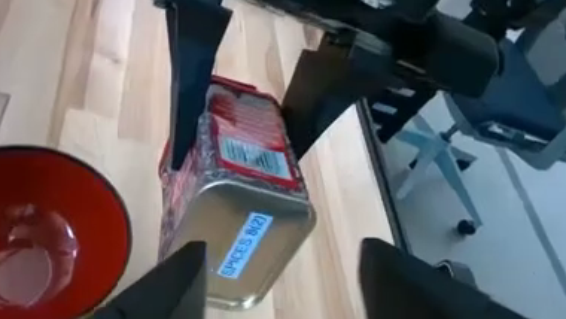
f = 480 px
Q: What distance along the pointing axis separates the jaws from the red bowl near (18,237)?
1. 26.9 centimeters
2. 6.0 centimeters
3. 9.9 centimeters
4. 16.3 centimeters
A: 4. 16.3 centimeters
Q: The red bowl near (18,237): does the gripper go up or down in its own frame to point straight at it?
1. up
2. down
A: 2. down
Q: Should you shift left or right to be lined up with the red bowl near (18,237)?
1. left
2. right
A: 1. left
